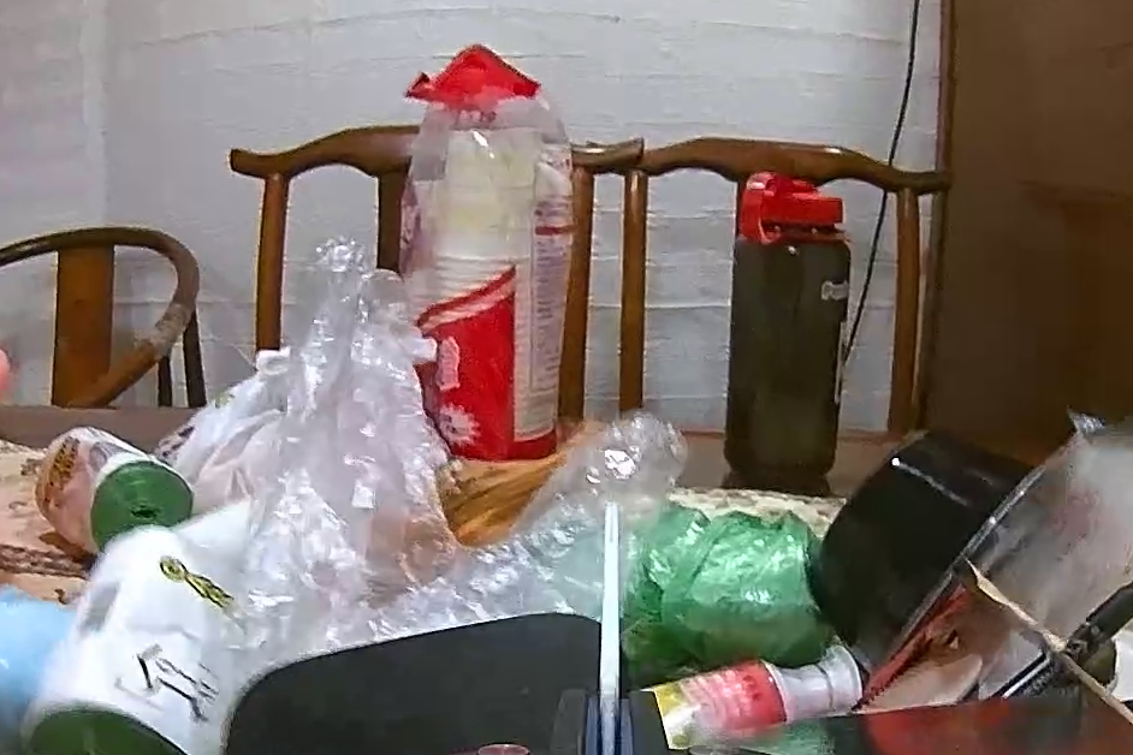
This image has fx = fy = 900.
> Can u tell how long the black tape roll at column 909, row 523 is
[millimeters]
68 millimetres
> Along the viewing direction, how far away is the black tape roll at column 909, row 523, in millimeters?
245 millimetres
